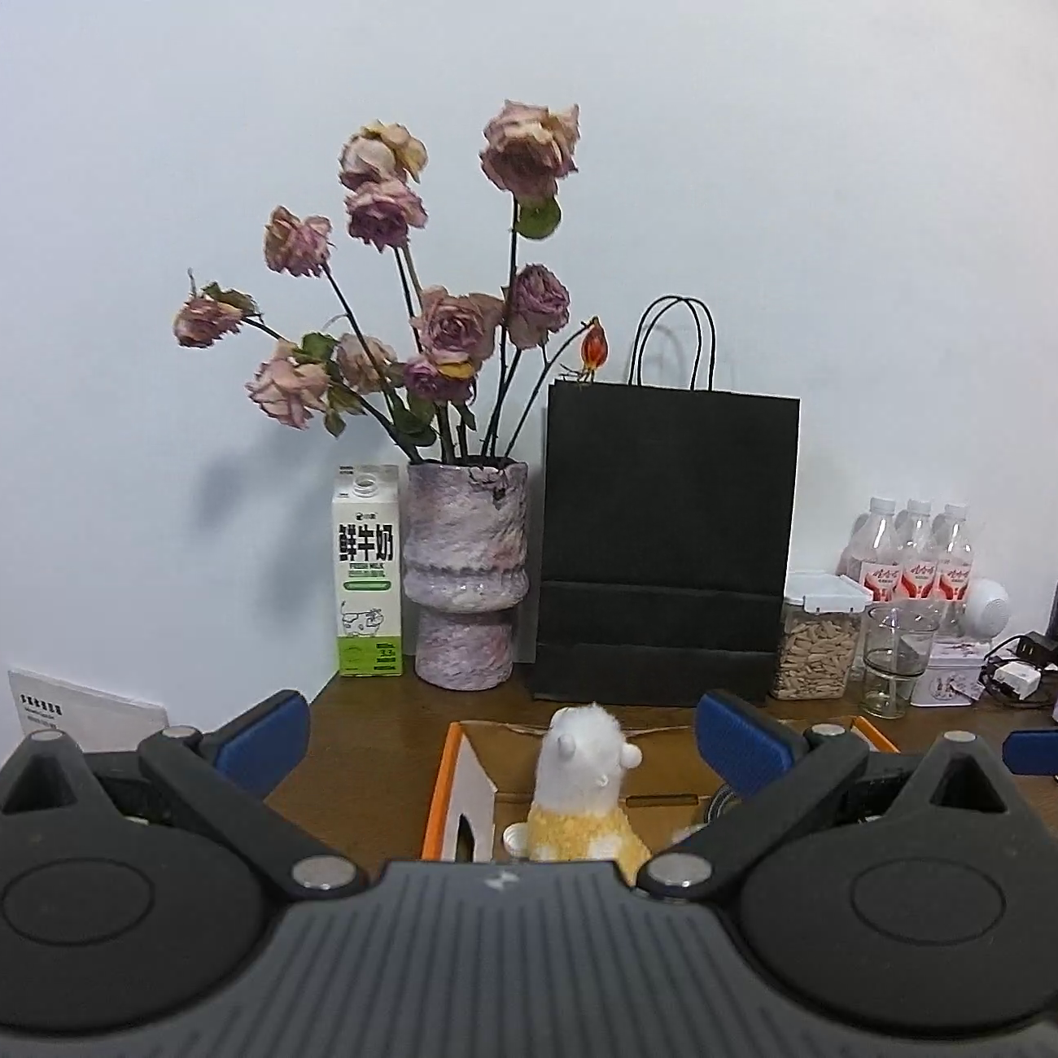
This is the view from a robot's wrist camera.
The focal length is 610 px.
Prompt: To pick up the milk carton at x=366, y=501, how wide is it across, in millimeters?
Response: 70

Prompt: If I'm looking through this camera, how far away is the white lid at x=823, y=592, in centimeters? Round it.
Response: 60

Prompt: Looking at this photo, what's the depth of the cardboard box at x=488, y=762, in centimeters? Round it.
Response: 44

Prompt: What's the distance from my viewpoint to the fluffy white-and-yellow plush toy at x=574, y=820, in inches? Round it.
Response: 13

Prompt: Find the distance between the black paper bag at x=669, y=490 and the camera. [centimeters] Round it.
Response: 59

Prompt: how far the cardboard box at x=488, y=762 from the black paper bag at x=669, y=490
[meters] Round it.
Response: 0.31

